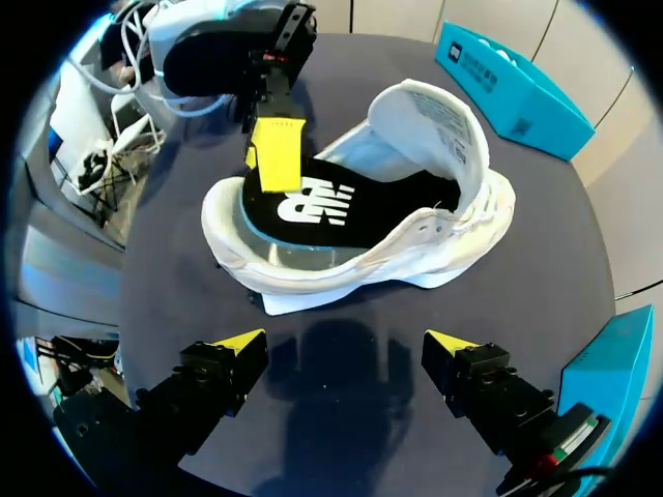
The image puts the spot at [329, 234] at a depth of 5.0 in.
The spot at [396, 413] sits 6.4 in from the camera.
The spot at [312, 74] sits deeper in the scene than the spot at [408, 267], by 7.2 in.
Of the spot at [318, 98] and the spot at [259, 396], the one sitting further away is the spot at [318, 98].
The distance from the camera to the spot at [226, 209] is 3.9 in.
